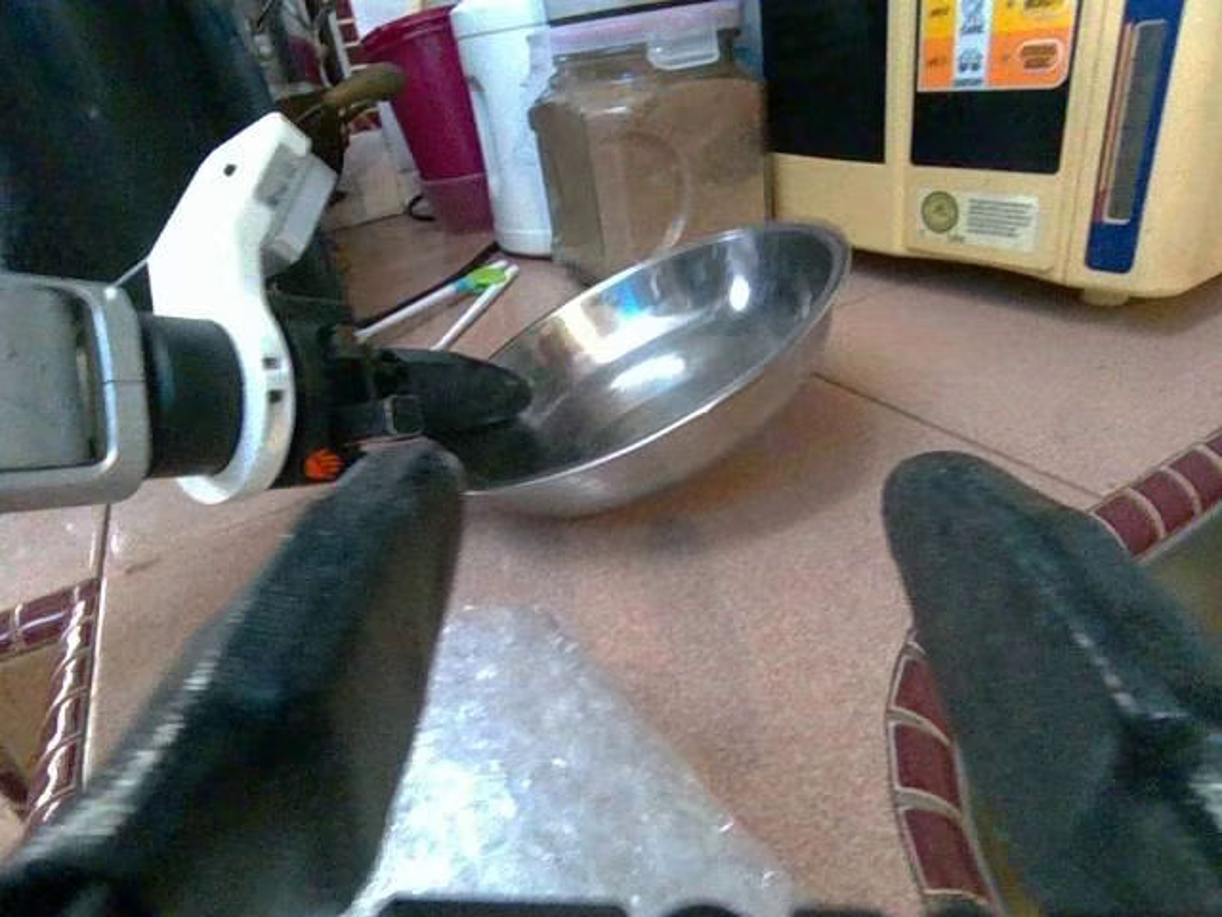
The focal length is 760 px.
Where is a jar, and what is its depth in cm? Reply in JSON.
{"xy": [646, 119], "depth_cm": 38.6}
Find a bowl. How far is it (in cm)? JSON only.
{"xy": [655, 371], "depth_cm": 30.6}
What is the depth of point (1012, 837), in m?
0.07
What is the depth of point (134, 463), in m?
0.18
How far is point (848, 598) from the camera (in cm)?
20.8
